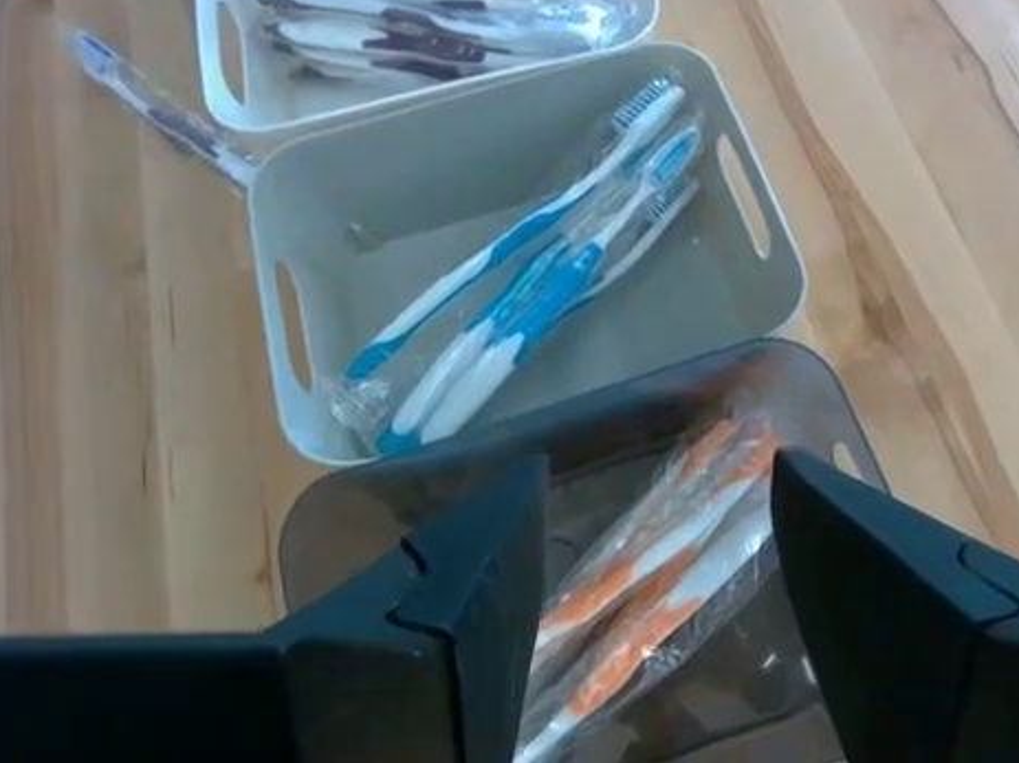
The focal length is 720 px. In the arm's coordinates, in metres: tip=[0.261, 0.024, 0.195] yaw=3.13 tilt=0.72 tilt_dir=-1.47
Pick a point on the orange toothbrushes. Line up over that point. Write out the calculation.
Orange toothbrushes: at (645, 550)
Spot straight below the gripper: (681, 574)
Offset right in the image ≈ -0.013 m
Offset up in the image ≈ 0.008 m
Image right, in the arm's axes = (cos(yaw), sin(yaw)) = (cos(3.13), sin(3.13)) = (-1.000, 0.012)
Image up, in the arm's axes = (-sin(yaw), cos(yaw)) = (-0.012, -1.000)
Move = offset right × image right + offset up × image up = -0.013 × (-1.000, 0.012) + 0.008 × (-0.012, -1.000) = (0.013, -0.008) m
Goal = tip + move = (0.261, 0.024) + (0.013, -0.008) = (0.274, 0.016) m
Distance to move = √(0.013² + (-0.008)²) = 0.015 m
Lined up already (within 0.02 m)? 0.015 < 0.02, so yes
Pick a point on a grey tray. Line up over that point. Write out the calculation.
Grey tray: at (326, 524)
Spot straight below the gripper: (681, 574)
Offset right in the image ≈ -0.122 m
Offset up in the image ≈ 0.015 m
Image right, in the arm's axes = (cos(yaw), sin(yaw)) = (cos(3.13), sin(3.13)) = (-1.000, 0.012)
Image up, in the arm's axes = (-sin(yaw), cos(yaw)) = (-0.012, -1.000)
Move = offset right × image right + offset up × image up = -0.122 × (-1.000, 0.012) + 0.015 × (-0.012, -1.000) = (0.122, -0.016) m
Goal = tip + move = (0.261, 0.024) + (0.122, -0.016) = (0.383, 0.008) m
Distance to move = √(0.122² + (-0.016)²) = 0.123 m
Lined up already (within 0.02 m)? 0.123 ≥ 0.02, so no
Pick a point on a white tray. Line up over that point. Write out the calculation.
White tray: at (755, 218)
Spot straight below the gripper: (681, 574)
Offset right in the image ≈ 0.035 m
Offset up in the image ≈ 0.141 m
Image right, in the arm's axes = (cos(yaw), sin(yaw)) = (cos(3.13), sin(3.13)) = (-1.000, 0.012)
Image up, in the arm's axes = (-sin(yaw), cos(yaw)) = (-0.012, -1.000)
Move = offset right × image right + offset up × image up = 0.035 × (-1.000, 0.012) + 0.141 × (-0.012, -1.000) = (-0.037, -0.141) m
Goal = tip + move = (0.261, 0.024) + (-0.037, -0.141) = (0.224, -0.117) m
Distance to move = √((-0.037)² + (-0.141)²) = 0.146 m
Lined up already (within 0.02 m)? 0.146 ≥ 0.02, so no
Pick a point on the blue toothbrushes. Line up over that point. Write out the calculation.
Blue toothbrushes: at (544, 297)
Spot straight below the gripper: (681, 574)
Offset right in the image ≈ -0.053 m
Offset up in the image ≈ 0.110 m
Image right, in the arm's axes = (cos(yaw), sin(yaw)) = (cos(3.13), sin(3.13)) = (-1.000, 0.012)
Image up, in the arm's axes = (-sin(yaw), cos(yaw)) = (-0.012, -1.000)
Move = offset right × image right + offset up × image up = -0.053 × (-1.000, 0.012) + 0.110 × (-0.012, -1.000) = (0.052, -0.111) m
Goal = tip + move = (0.261, 0.024) + (0.052, -0.111) = (0.313, -0.087) m
Distance to move = √(0.052² + (-0.111)²) = 0.123 m
Lined up already (within 0.02 m)? 0.123 ≥ 0.02, so no
